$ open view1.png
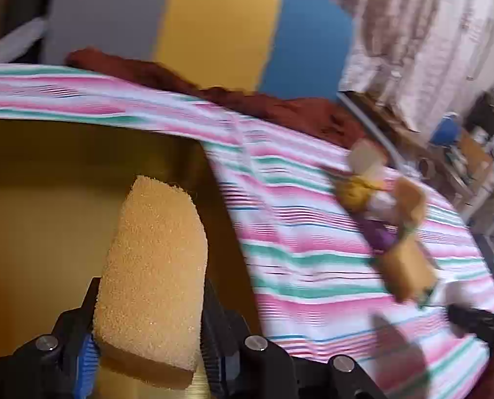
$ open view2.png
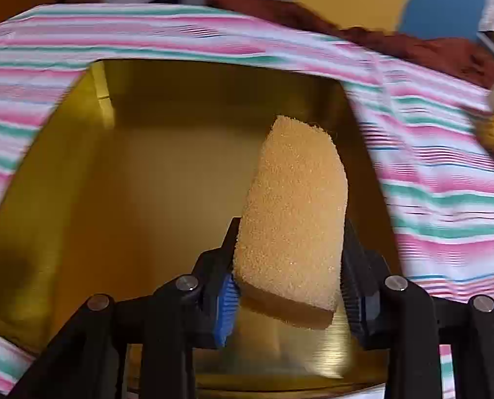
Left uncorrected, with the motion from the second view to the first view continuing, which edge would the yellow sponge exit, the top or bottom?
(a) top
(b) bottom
b
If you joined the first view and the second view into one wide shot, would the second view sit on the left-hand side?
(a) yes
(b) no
a
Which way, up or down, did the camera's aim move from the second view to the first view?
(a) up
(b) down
a
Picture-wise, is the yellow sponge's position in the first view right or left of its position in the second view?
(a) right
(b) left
b
